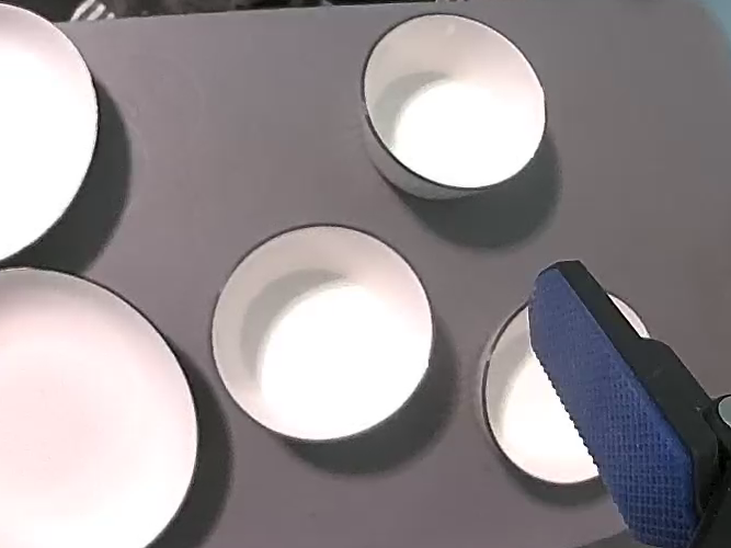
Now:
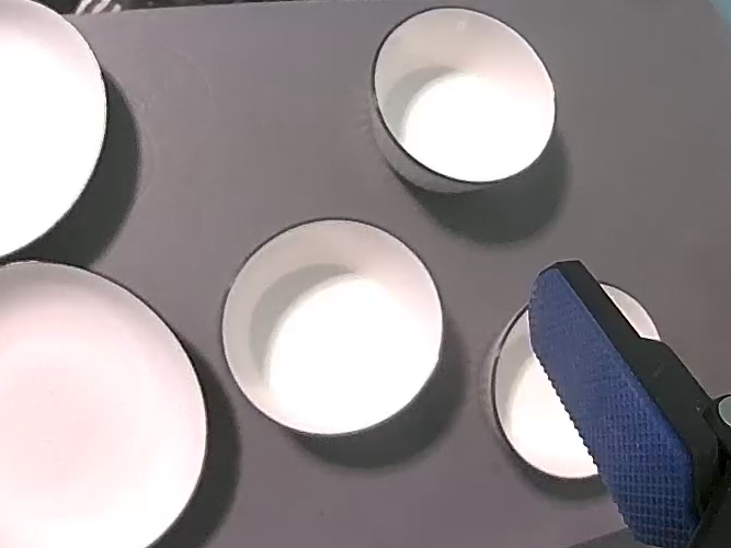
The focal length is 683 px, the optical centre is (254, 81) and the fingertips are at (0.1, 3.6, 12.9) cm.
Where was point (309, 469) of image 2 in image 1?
[301, 473]
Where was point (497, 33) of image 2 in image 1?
[486, 38]
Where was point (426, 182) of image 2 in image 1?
[416, 188]
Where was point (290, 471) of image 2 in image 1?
[282, 476]
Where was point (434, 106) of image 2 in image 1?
[424, 112]
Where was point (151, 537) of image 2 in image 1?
[143, 542]
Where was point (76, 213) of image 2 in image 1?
[67, 219]
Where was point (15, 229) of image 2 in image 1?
[8, 235]
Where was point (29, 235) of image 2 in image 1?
[20, 241]
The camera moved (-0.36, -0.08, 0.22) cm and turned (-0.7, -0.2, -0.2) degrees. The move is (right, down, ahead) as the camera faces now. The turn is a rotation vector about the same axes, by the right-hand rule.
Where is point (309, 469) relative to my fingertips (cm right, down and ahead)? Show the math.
In image 1: (301, 473)
Lens distortion: too large to triangulate
Estimated depth ≈ 24.9 cm
Right of the camera ≈ 2.3 cm
Down from the camera ≈ 16.0 cm
Offset = (right, down, depth) - fingertips = (2.3, 16.0, 24.9) - (0.1, 3.6, 12.9) = (2.2, 12.4, 12.0) cm
If I closed now, would that point be between the fingertips? no
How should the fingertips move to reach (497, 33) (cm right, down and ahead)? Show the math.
In image 1: (486, 38)
Lens distortion: small
Corrected for the turn = (486, 38) rotated by (0.7, 0.2, 0.2) degrees = (489, 30)
Parallax in x = 489 - 497 = -8 px, too small to triangulate
Estimated depth ≈ 33.1 cm
Right of the camera ≈ 12.3 cm
Down from the camera ≈ -2.4 cm
Offset = (right, down, depth) - fingertips = (12.3, -2.4, 33.1) - (0.1, 3.6, 12.9) = (12.2, -6.0, 20.2) cm
If I closed now, would that point be between the fingertips? no
